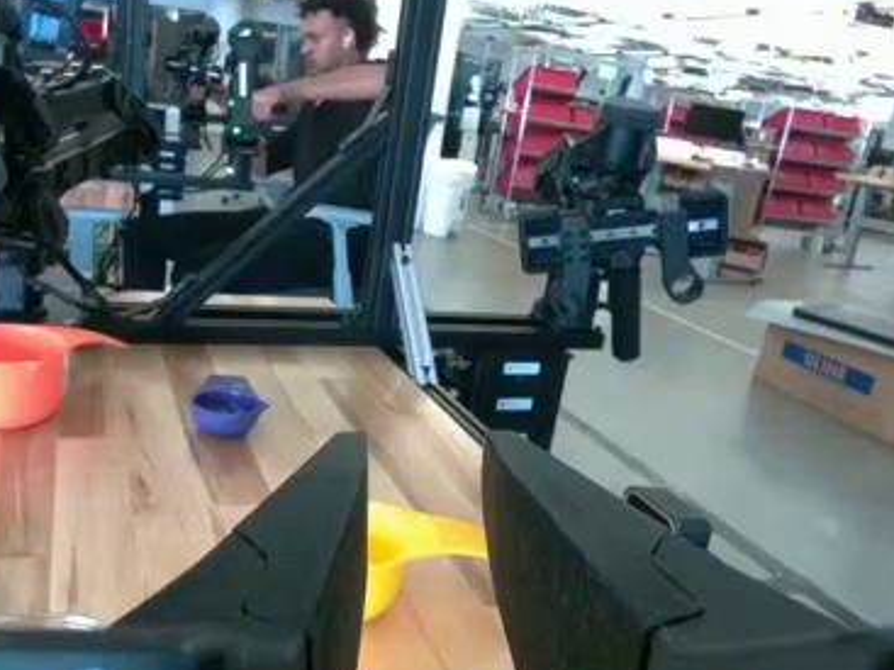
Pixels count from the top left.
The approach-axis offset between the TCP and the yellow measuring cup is 10 inches.
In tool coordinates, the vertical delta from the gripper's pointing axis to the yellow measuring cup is 7 inches down.
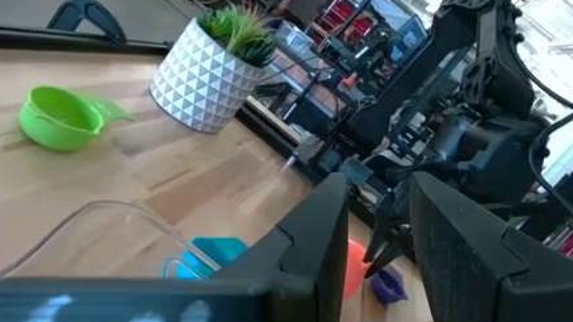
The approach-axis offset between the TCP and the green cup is 10 inches.
